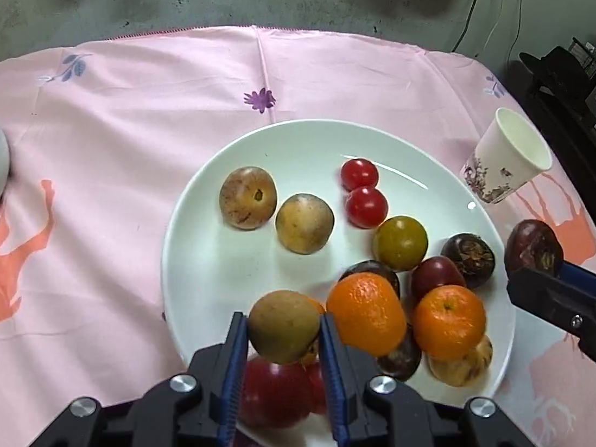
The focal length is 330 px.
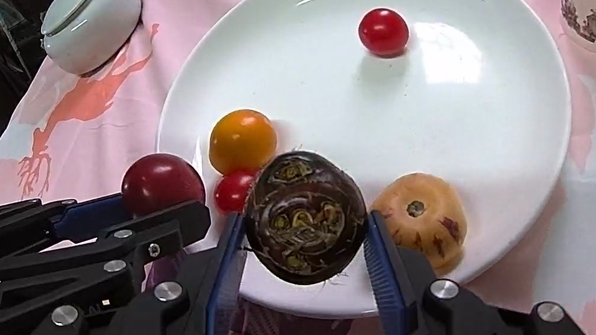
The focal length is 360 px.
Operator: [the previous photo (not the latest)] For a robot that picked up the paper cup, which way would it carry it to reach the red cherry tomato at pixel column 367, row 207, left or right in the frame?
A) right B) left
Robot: B)
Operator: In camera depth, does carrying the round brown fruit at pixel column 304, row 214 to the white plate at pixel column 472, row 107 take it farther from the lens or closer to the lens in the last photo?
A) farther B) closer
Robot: A)
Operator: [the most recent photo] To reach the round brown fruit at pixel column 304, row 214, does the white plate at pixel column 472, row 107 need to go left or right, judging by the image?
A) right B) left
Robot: B)
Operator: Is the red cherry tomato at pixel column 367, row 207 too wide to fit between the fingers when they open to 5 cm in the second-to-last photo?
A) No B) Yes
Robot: A)
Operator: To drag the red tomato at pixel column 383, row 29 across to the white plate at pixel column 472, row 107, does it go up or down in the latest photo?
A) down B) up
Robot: A)
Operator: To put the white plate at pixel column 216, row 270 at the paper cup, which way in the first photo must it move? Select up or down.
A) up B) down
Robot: A)
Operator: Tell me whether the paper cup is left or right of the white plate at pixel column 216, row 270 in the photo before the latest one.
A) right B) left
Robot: A)
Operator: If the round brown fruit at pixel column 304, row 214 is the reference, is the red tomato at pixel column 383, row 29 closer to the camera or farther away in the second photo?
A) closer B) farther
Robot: B)
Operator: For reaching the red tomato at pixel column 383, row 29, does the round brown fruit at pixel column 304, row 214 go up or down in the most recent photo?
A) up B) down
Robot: A)
